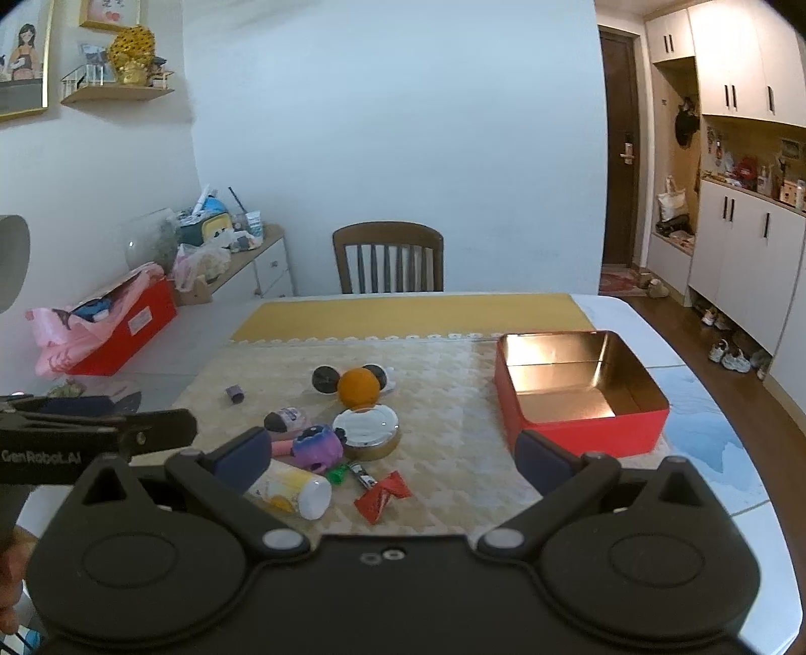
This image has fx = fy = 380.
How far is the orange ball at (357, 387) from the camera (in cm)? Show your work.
Real size ≈ 5.3 cm
Edge pixels: (337, 391), (379, 384)
Apparent size = √((379 - 337)² + (391 - 384)²) = 43 px
Depth = focal length × real size / apparent size = 380 × 5.3 / 43 = 46.8 cm
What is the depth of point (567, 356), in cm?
49.3
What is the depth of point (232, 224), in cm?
124.1
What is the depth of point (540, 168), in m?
1.196
